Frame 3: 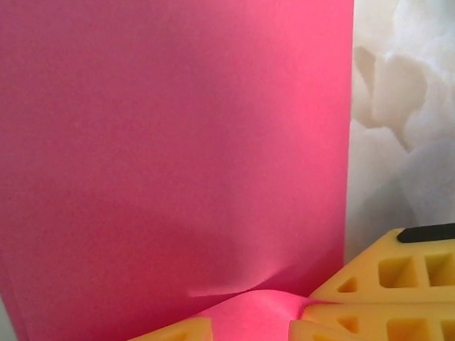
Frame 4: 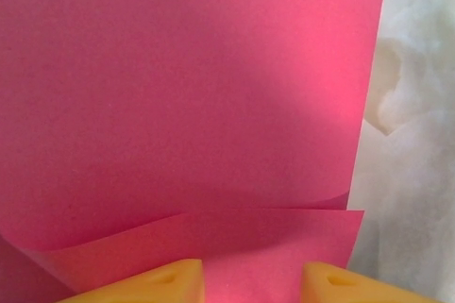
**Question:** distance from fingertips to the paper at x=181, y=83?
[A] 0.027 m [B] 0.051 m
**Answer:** [B] 0.051 m

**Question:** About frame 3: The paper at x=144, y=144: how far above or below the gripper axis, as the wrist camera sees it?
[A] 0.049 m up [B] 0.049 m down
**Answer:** [A] 0.049 m up

